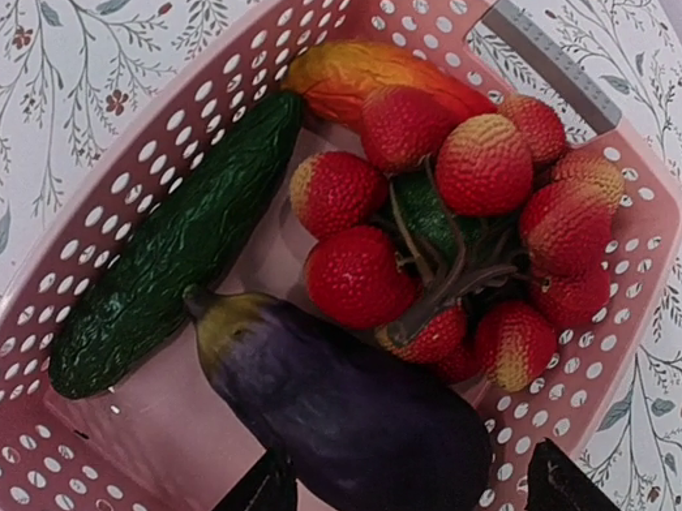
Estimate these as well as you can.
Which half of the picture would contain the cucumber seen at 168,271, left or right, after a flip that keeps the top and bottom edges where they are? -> right
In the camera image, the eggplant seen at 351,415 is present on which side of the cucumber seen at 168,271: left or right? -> right
